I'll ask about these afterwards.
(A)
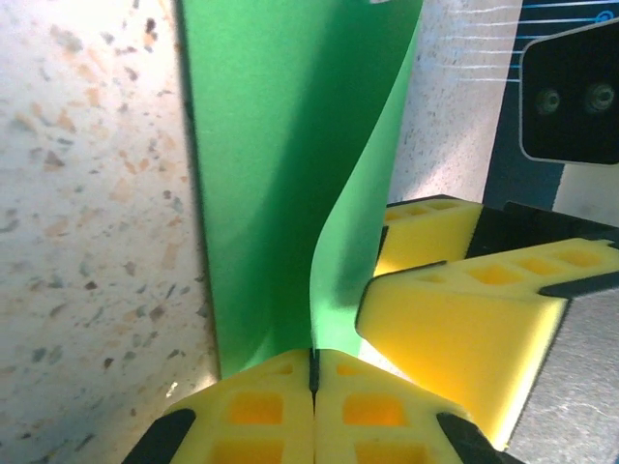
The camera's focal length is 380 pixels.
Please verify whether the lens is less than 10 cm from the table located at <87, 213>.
yep
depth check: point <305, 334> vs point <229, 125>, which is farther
point <305, 334>
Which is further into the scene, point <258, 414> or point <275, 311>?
point <275, 311>
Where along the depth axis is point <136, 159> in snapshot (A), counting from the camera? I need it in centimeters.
6.2
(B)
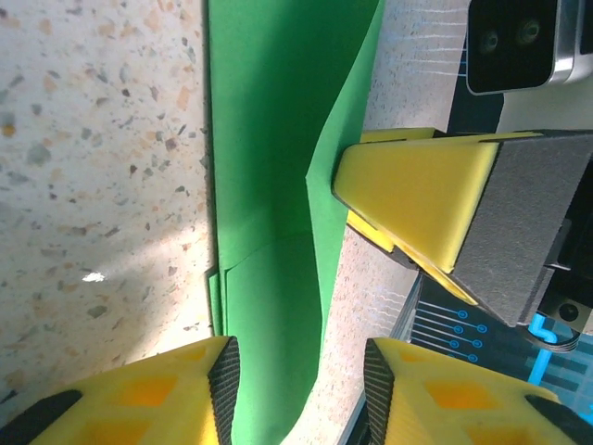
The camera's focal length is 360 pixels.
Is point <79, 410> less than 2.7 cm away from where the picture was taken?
nope
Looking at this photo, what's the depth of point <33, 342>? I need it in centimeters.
6.7
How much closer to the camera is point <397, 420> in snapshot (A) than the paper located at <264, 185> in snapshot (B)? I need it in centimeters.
5.1
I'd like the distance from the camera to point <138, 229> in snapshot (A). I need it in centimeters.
6.5
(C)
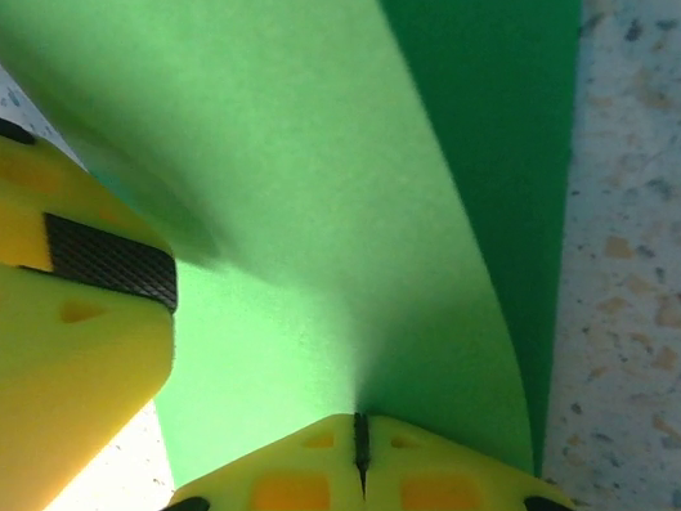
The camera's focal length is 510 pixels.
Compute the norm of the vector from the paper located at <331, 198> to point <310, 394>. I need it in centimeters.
4.1
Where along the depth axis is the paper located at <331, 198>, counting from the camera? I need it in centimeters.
7.7
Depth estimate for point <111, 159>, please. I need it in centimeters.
10.7
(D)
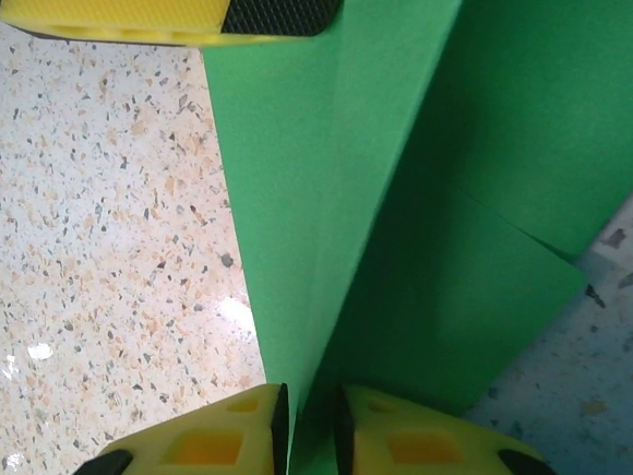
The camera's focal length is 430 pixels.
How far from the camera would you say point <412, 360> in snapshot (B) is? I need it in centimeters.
7.5
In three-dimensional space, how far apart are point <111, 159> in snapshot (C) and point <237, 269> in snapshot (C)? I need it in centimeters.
3.9
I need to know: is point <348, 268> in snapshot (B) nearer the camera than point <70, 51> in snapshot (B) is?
nope
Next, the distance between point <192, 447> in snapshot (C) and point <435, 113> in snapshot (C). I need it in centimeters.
11.0
